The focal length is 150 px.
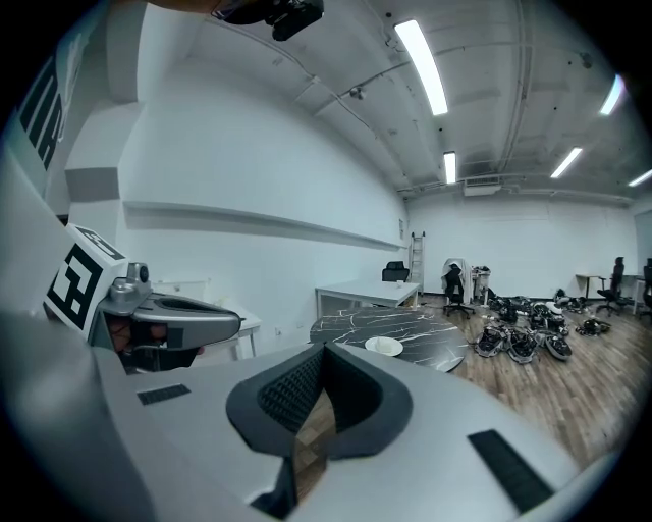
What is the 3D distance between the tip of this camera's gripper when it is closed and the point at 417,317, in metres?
0.969

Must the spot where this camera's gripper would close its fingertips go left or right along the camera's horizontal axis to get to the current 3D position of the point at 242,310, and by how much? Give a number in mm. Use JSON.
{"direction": "left", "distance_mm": 538}

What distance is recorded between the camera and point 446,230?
143.43 inches

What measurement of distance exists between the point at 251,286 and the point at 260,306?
0.661ft

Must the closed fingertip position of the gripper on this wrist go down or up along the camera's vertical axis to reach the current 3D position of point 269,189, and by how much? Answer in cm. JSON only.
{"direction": "up", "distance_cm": 70.7}

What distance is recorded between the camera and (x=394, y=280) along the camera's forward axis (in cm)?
257.8

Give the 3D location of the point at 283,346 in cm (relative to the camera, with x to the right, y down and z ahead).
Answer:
(-46.0, 86.3, 147.1)

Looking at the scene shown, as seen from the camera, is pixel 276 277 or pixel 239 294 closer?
pixel 239 294

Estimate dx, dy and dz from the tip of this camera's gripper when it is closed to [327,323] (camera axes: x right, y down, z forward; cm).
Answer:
(0.7, 28.7, 73.4)

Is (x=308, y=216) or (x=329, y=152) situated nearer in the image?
(x=308, y=216)

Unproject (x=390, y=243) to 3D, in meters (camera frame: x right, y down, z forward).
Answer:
(1.423, -0.468, 3.309)

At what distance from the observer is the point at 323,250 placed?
1.928 meters

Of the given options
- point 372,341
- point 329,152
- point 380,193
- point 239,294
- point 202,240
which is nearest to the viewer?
point 372,341

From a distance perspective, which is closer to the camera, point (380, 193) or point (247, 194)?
point (247, 194)

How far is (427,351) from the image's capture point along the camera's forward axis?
0.494 m

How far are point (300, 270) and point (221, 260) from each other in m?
0.798

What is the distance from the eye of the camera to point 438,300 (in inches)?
133.94

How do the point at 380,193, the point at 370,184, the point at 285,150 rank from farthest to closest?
the point at 380,193, the point at 370,184, the point at 285,150

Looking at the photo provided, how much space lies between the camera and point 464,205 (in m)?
3.269

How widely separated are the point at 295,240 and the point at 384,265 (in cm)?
236.9

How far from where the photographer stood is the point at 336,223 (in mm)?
1904

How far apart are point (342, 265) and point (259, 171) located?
1.577m

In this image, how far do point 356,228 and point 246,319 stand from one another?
190.5 centimetres

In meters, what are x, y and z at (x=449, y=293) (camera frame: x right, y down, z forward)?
(2.281, 0.546, 2.407)

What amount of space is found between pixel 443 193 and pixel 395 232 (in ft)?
7.068

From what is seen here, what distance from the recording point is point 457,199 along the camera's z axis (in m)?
3.374

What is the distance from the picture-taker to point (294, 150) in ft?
4.605
